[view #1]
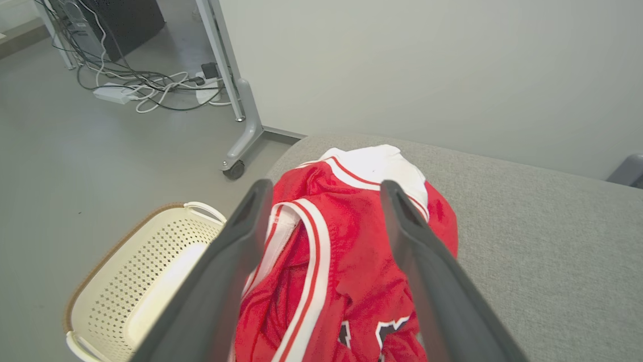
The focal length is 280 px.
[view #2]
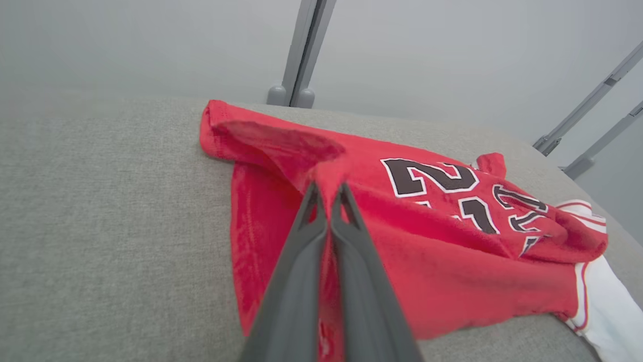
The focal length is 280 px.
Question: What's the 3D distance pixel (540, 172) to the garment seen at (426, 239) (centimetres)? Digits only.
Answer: 38.8

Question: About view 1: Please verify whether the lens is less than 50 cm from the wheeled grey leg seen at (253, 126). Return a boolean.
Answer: False

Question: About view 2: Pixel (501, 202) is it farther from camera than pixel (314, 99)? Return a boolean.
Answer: False

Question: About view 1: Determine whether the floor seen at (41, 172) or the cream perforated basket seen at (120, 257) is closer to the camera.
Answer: cream perforated basket

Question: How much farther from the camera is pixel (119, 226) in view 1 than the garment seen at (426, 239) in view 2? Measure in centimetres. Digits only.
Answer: 67.5

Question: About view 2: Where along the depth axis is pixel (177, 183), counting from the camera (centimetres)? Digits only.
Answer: 21.8

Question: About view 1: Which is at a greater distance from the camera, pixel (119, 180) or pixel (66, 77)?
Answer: pixel (66, 77)

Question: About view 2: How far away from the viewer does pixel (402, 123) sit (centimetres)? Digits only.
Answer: 42.5

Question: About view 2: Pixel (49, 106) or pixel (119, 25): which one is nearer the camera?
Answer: pixel (49, 106)

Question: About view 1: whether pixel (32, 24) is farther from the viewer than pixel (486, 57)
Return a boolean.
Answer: True

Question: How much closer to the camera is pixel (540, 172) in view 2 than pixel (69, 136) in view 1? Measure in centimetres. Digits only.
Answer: 80.5

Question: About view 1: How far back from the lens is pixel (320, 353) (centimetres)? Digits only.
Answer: 16.9

